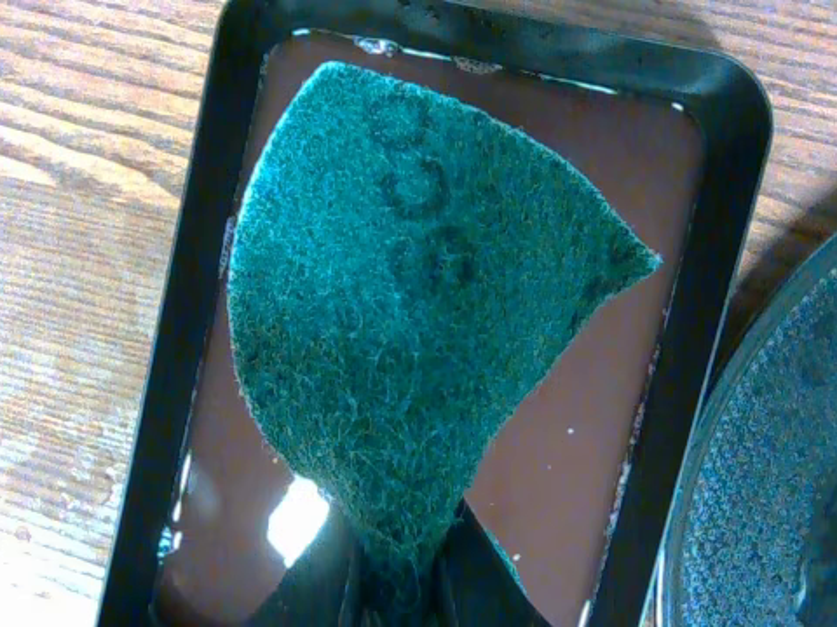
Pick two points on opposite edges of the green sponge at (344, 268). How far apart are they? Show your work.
Real span ≈ 4.7 cm
Endpoints: (247, 195), (518, 400)
Span in the image = √((518 - 247)² + (400 - 195)²) = 340 px
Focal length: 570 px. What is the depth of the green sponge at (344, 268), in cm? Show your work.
Depth = focal length · real span / span in the image = 570 · 4.7 / 340 = 7.9 cm
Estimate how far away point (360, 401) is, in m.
0.073
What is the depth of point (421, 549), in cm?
7.0
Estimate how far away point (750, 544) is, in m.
0.222
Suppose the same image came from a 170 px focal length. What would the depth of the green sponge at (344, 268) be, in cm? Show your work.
Depth = focal length · real span / span in the image = 170 · 4.7 / 340 = 2.4 cm
